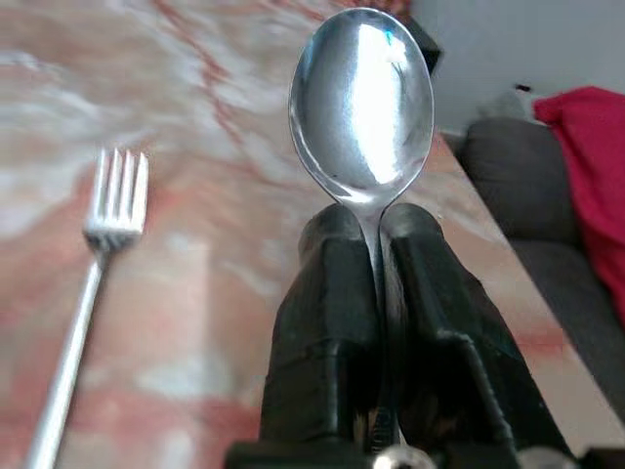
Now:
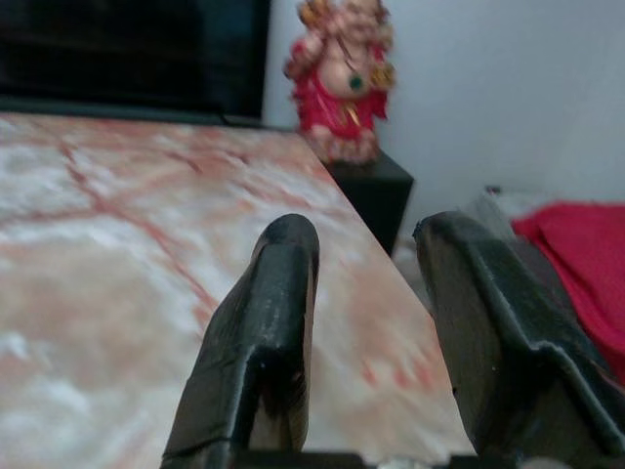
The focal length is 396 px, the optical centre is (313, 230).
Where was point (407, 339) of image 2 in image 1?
hidden
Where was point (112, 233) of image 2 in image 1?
[121, 0]
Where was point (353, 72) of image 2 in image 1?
out of view
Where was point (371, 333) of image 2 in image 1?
hidden
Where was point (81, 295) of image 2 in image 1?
[90, 39]
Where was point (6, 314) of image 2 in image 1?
[15, 36]
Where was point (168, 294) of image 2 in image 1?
[176, 56]
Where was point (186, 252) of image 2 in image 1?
[196, 30]
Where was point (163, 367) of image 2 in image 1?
[168, 104]
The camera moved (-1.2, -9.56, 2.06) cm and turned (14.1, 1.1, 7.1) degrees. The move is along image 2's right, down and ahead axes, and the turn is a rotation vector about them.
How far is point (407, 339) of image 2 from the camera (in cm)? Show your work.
Same point in image 1: hidden, so can't triangulate
Estimated depth ≈ 31.7 cm
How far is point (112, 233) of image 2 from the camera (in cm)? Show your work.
Same point in image 1: (121, 0)
Lens distortion: small
With the camera's turn undone = (121, 0) rotated by (-14.1, -1.1, -7.1) degrees = (111, 137)
Disparity in y = 137 - 233 = -96 px
Pixels from centre = 137 - 230 = -93 px
Depth = (focal length · move down - pixels from centre · move ahead) / disparity = (396 · (-9.56) - (-93) · 2.06) / (-96) = (-3785.76 - (-191.58)) / (-96) = -3594.18 / (-96) = 37.4 cm
